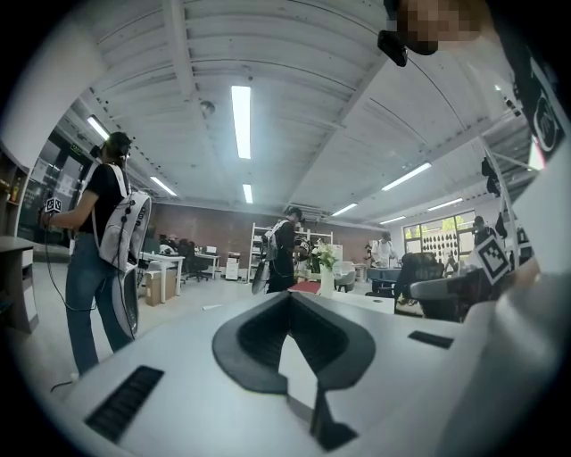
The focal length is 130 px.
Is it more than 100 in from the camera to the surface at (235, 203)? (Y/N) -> Y
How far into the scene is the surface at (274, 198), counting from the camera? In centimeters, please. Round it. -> About 462 cm from the camera.
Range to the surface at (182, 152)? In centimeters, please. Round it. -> 225 cm, roughly.
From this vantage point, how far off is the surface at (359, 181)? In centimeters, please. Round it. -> Its depth is about 316 cm.
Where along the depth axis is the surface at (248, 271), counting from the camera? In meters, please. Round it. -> Roughly 4.22 m.
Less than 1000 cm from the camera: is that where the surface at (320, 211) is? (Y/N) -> Y
